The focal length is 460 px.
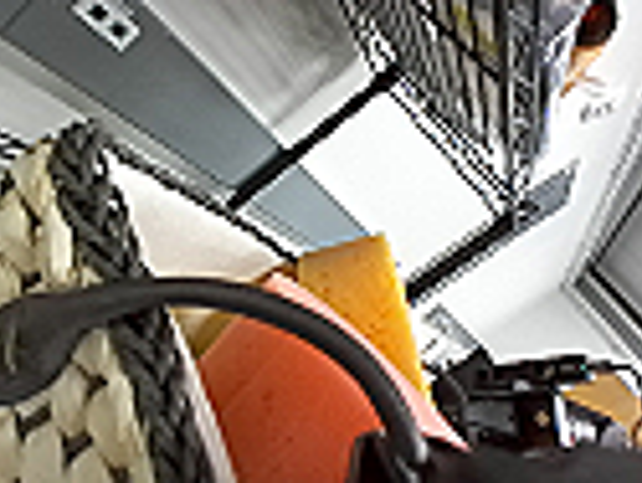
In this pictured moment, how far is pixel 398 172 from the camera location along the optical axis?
1109 mm

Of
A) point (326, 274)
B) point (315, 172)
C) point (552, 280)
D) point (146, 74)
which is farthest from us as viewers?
point (552, 280)

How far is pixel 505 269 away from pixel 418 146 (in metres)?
1.811

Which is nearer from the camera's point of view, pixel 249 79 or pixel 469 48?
pixel 469 48

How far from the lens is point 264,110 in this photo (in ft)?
2.532

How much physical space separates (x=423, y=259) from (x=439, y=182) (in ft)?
1.562

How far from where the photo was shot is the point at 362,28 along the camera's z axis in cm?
70.6

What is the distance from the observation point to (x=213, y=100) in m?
0.655

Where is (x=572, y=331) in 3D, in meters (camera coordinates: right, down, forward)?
(2.160, 0.775, 3.992)

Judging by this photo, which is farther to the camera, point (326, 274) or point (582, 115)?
point (582, 115)

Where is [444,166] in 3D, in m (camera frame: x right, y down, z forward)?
(0.319, -0.193, 1.213)

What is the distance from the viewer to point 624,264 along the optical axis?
361.3 centimetres

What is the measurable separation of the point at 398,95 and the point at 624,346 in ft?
13.005

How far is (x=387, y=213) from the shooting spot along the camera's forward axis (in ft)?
4.097

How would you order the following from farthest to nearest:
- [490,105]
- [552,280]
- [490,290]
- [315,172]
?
[552,280] → [490,290] → [315,172] → [490,105]

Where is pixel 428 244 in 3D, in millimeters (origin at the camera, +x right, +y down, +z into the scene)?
(366, 9, 1583)

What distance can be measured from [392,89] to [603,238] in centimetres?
278.0

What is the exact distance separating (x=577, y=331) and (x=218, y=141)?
4137mm

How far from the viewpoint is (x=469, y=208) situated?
59.99 inches

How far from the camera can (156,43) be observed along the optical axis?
54.6cm

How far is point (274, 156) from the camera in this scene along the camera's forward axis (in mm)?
810

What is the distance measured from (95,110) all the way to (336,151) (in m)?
0.461

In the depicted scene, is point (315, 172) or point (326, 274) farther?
point (315, 172)
